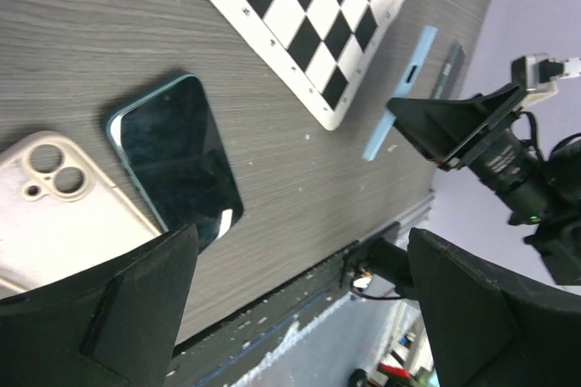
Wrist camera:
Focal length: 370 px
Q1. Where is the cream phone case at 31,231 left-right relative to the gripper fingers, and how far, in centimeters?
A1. It's 15 cm to the left.

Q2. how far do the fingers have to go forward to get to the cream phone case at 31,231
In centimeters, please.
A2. Looks like 3 cm.

